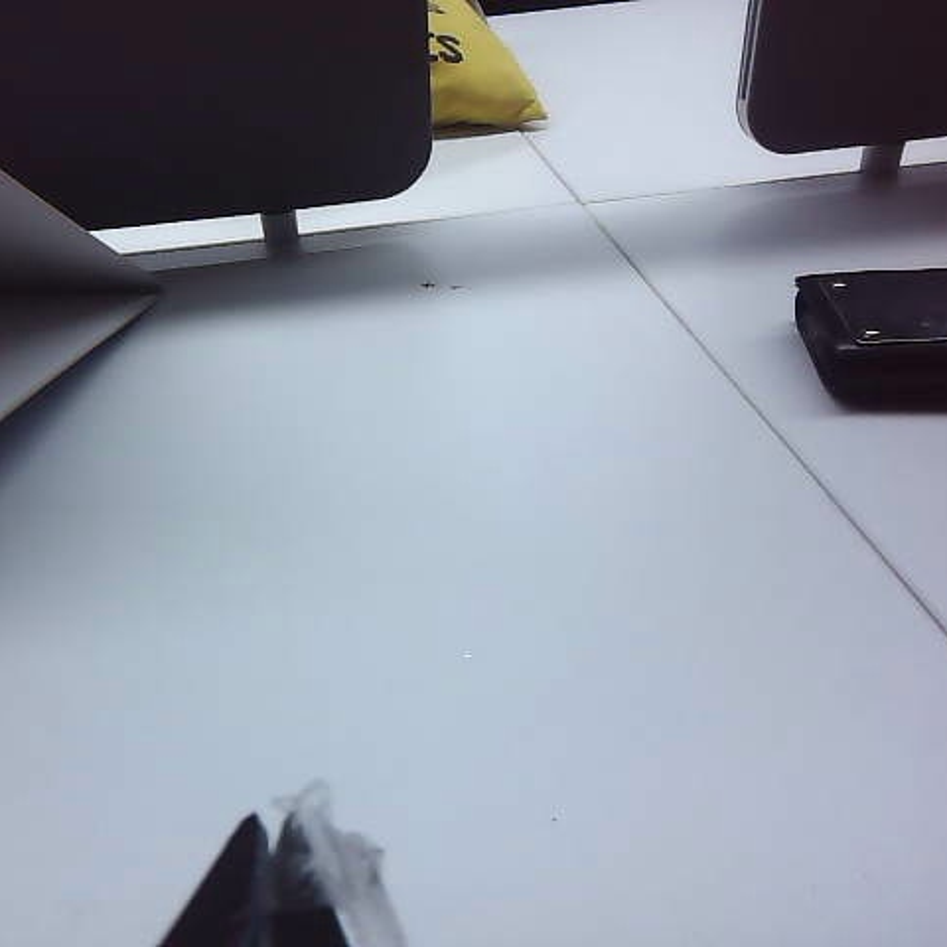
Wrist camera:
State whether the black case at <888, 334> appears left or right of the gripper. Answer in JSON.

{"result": "right"}

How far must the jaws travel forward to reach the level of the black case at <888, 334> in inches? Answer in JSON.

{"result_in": 11.7}

